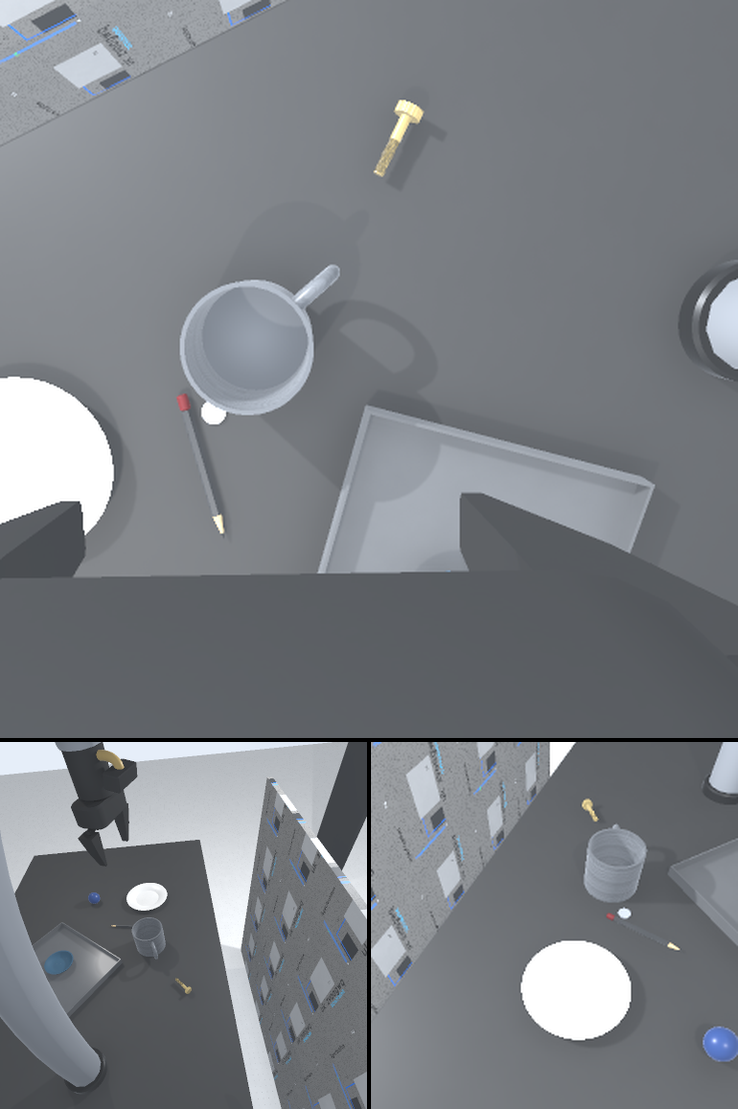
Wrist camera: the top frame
Q: What direction, left or right, puts the gripper in line with the plate?
A: left
Q: how far do I still have to push forward to be even with the plate
[centimetres] No need to be exact.
A: 34
